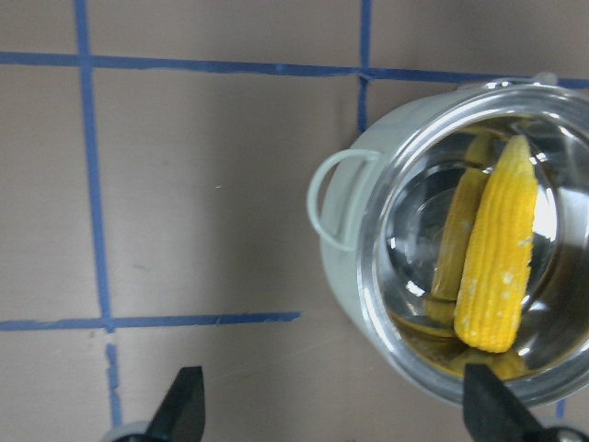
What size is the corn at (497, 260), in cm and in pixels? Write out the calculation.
True span ≈ 18.6 cm
Opposite edges: (481, 349), (522, 136)
Apparent span = √((522 − 481)² + (349 − 136)²) = 217 px
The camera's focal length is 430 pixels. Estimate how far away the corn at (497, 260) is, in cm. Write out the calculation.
Distance from the camera = focal length × true span / apparent span = 430 × 18.6 / 217 = 36.9 cm
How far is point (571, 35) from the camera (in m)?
0.431
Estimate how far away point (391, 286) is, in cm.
41.7
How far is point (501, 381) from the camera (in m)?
0.130
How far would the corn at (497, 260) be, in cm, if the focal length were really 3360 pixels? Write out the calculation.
Distance from the camera = focal length × true span / apparent span = 3360 × 18.6 / 217 = 288.0 cm
